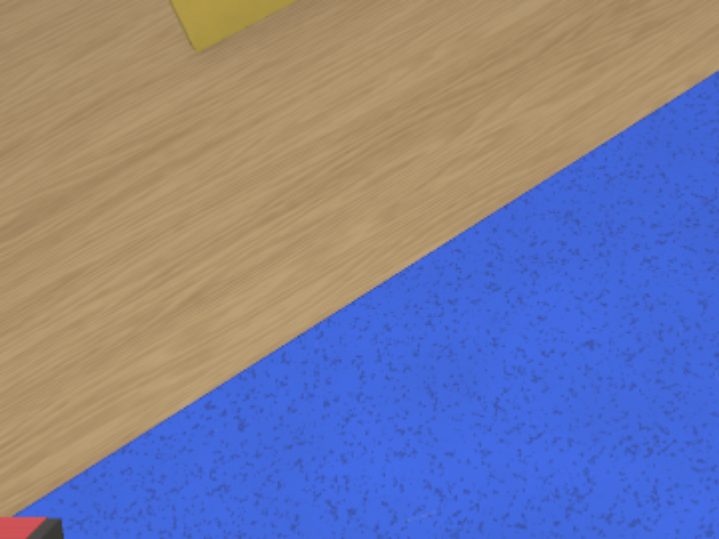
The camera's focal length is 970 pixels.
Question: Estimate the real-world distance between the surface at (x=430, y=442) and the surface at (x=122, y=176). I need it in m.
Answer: Roughly 1.410 m.

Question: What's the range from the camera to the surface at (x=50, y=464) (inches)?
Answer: The surface at (x=50, y=464) sits about 59.7 in away.

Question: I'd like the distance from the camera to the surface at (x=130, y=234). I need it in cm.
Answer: The depth is 169.9 cm.

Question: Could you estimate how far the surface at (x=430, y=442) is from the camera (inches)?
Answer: It's roughly 17.2 in from the lens.

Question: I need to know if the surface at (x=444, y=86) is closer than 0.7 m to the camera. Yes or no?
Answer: no

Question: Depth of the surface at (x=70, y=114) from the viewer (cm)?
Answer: About 185.2 cm from the camera.

